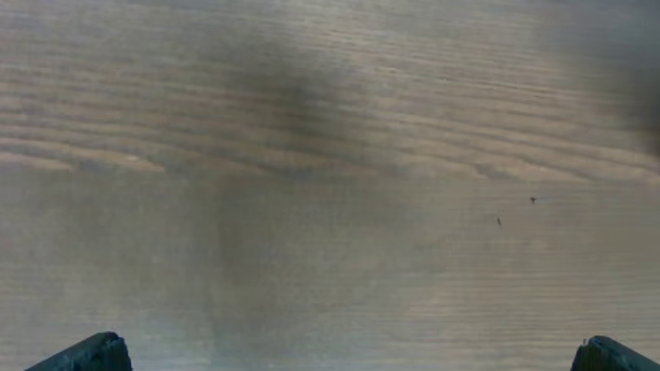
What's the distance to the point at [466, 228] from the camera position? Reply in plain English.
The estimated depth of the point at [466, 228] from the camera is 369mm.
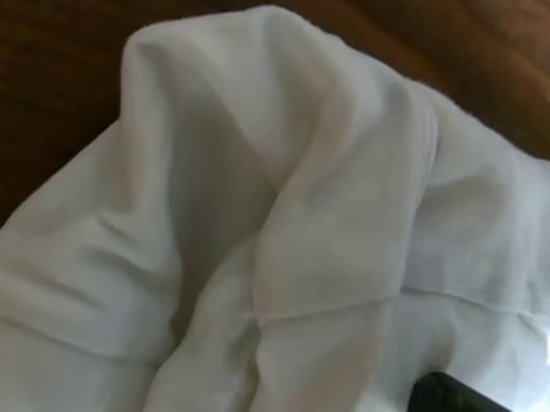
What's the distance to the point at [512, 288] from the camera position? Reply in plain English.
The estimated depth of the point at [512, 288] from the camera is 109mm.
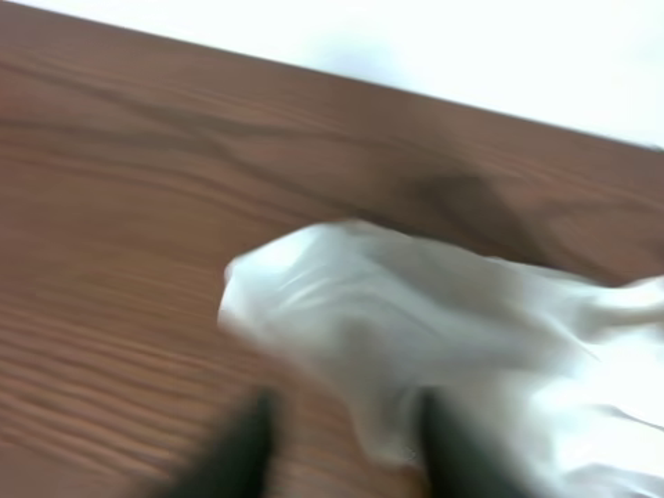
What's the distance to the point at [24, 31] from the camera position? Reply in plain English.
The estimated depth of the point at [24, 31] from the camera is 429mm.
